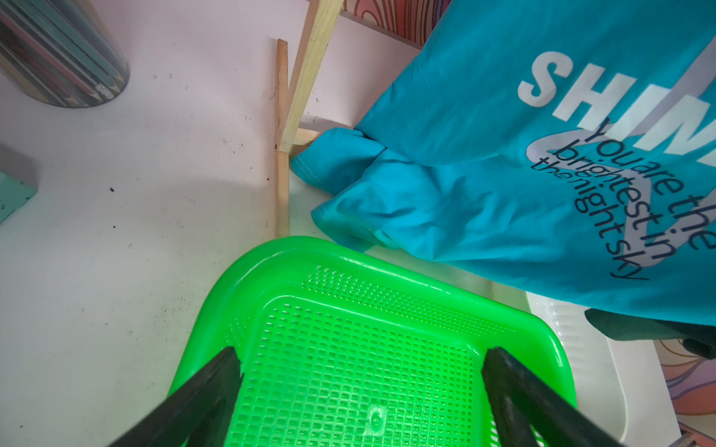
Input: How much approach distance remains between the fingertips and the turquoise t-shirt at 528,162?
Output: 15 cm
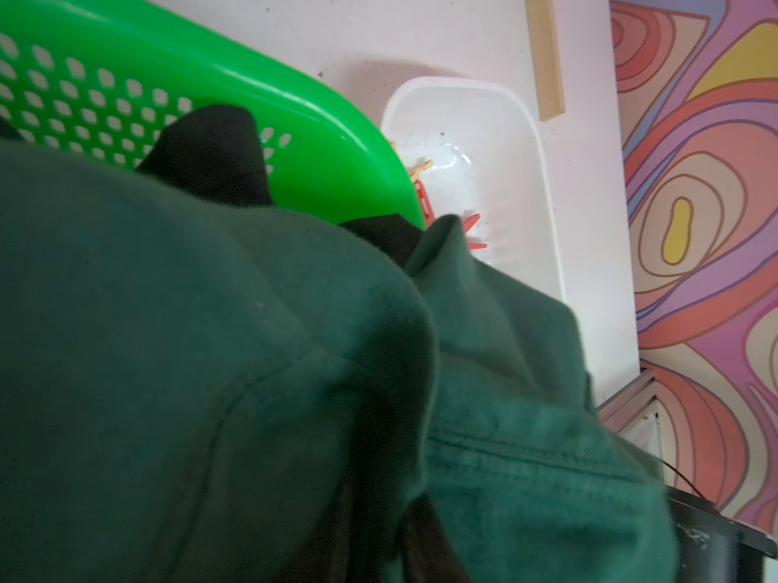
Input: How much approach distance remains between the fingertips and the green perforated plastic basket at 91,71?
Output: 5 cm
